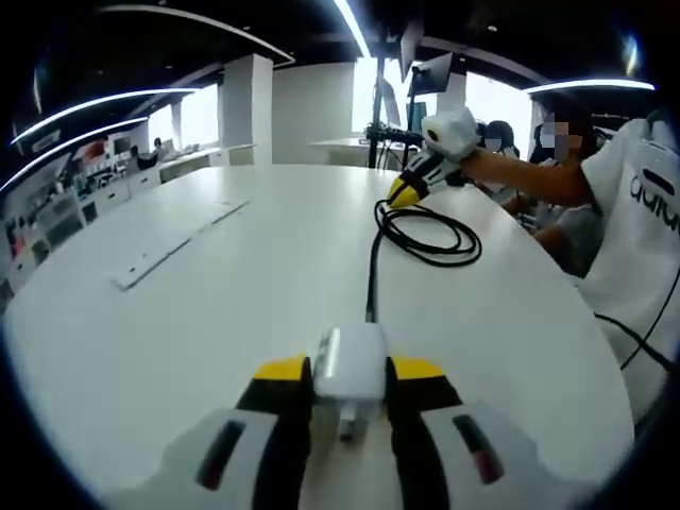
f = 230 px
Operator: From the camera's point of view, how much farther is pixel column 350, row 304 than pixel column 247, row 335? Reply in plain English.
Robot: That's about 3.5 centimetres.
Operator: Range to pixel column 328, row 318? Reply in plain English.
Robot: It's 16.8 centimetres away.
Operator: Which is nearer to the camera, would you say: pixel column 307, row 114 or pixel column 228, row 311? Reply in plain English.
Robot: Pixel column 228, row 311 sits closer.
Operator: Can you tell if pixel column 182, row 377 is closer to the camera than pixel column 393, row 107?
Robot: yes
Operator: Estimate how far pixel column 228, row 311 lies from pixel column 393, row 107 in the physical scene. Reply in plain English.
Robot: I'd say 102.3 centimetres.
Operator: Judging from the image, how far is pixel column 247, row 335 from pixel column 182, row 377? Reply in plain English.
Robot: Around 6.2 centimetres.
